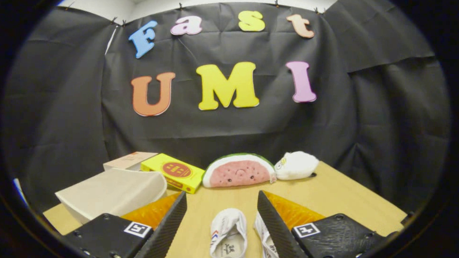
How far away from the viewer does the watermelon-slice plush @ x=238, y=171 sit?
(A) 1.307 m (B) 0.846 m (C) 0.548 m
C

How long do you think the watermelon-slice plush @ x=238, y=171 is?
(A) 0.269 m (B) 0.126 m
A

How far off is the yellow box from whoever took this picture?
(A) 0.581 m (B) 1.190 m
A

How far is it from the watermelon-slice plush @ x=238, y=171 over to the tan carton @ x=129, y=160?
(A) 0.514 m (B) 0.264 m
A

